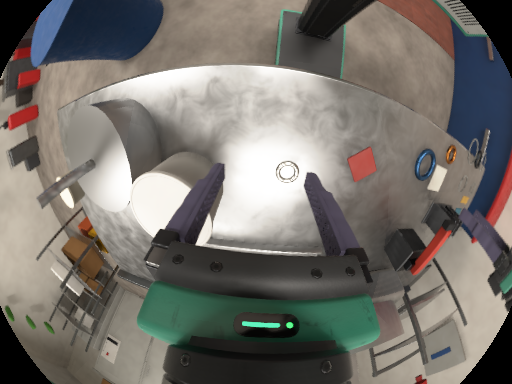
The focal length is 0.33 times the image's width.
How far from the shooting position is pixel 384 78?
84.4cm

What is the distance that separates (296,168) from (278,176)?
4.3cm

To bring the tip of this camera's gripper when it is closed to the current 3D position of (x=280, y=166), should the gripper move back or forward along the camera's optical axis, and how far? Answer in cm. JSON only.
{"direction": "forward", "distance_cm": 18.3}

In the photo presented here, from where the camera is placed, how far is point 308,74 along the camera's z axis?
10.14 inches

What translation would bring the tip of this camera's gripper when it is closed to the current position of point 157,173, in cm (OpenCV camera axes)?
(-16.8, -1.3, 7.2)

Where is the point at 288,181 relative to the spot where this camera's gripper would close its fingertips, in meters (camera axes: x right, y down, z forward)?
(0.062, -0.006, 0.200)

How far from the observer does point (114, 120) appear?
20.8 cm

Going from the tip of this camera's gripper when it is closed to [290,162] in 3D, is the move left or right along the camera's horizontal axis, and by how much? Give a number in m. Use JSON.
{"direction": "right", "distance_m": 0.063}

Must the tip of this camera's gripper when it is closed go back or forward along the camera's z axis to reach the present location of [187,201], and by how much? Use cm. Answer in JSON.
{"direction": "back", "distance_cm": 6.3}

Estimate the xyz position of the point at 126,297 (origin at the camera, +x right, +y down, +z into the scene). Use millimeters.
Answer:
(-3921, 3194, 3322)

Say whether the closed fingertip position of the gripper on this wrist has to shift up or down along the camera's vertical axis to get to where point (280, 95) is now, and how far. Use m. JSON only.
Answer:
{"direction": "up", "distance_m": 0.168}

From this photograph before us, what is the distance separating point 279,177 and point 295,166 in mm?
42

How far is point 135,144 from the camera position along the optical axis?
255 millimetres

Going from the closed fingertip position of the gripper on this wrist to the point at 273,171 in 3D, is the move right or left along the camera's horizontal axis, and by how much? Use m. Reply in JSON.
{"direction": "right", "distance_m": 0.029}

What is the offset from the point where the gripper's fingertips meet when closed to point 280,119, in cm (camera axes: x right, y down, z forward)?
(3.9, -12.6, 14.3)

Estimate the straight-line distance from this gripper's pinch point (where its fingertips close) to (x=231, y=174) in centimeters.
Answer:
22.3

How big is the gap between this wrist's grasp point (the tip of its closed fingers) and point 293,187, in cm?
23.4

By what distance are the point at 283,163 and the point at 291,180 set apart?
0.144 feet

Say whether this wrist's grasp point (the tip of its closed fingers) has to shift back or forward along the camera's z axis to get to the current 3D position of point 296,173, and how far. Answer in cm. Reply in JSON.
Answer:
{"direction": "forward", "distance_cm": 18.9}

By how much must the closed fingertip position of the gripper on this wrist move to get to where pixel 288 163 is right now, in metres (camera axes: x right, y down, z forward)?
(0.059, -0.042, 0.178)
